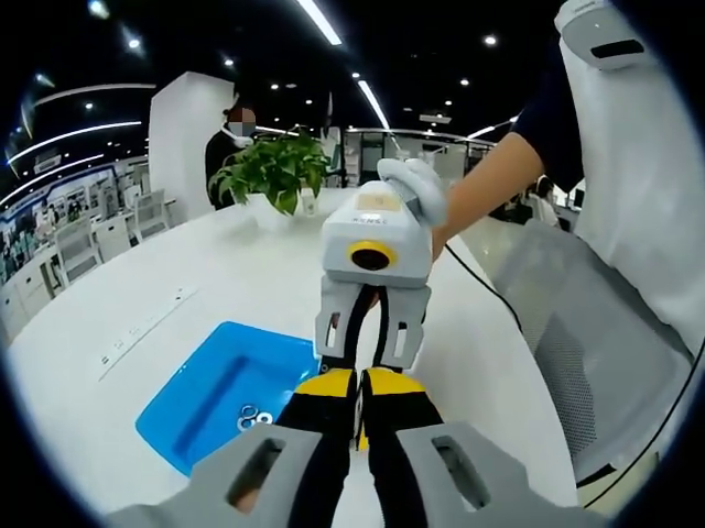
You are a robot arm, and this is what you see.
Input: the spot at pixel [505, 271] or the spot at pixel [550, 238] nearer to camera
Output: The spot at pixel [550, 238].
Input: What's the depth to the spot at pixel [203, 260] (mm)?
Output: Depth: 496 millimetres.
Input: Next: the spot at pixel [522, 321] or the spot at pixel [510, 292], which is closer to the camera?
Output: The spot at pixel [522, 321] is closer to the camera.
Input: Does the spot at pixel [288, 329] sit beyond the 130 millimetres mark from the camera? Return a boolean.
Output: True
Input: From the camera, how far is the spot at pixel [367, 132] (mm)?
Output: 4917 millimetres, roughly.
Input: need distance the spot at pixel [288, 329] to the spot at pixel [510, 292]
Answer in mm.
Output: The distance is about 397 millimetres.
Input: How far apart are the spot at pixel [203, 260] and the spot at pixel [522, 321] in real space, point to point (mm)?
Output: 705 millimetres or so.
